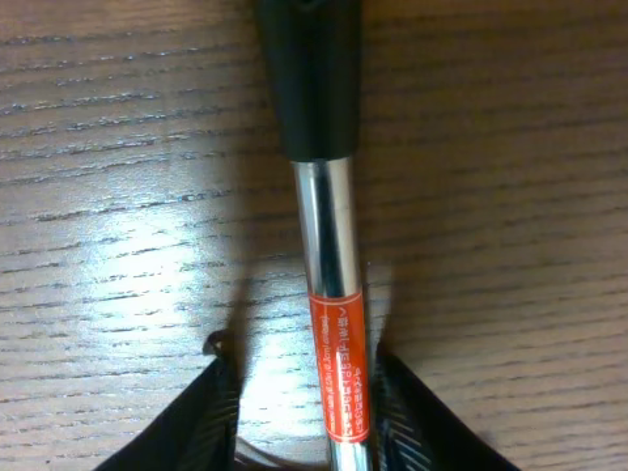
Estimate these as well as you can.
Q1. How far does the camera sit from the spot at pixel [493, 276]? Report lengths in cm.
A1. Roughly 8.5 cm from the viewpoint.

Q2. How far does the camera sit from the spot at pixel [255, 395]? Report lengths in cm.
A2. Roughly 9.7 cm from the viewpoint.

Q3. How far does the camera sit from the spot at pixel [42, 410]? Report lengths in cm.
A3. Roughly 9.9 cm from the viewpoint.

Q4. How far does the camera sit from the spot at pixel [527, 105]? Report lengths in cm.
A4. Roughly 7.1 cm from the viewpoint.

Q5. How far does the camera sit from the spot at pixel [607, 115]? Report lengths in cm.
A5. Roughly 7.2 cm from the viewpoint.

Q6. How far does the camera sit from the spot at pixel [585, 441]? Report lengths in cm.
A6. Roughly 10.5 cm from the viewpoint.

